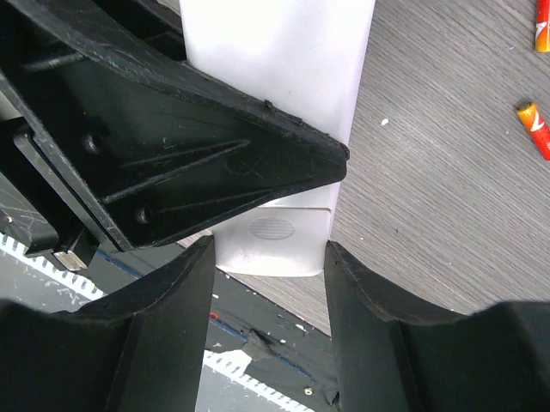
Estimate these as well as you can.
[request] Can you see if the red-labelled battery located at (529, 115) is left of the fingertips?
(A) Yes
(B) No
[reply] B
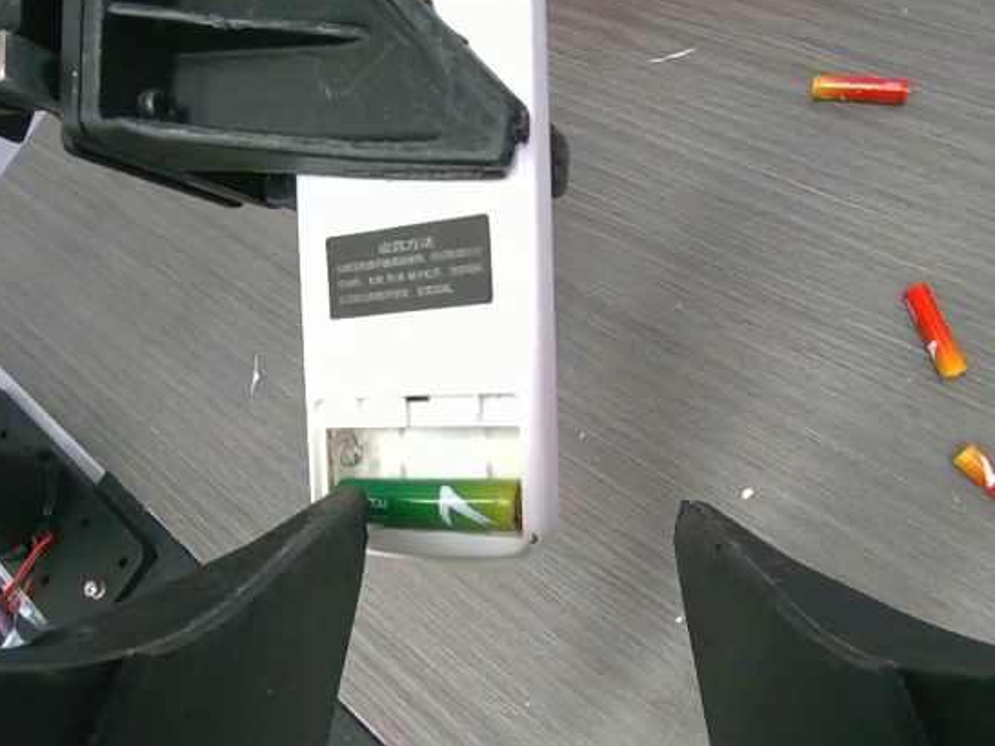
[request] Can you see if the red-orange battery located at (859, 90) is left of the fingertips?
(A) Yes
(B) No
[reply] B
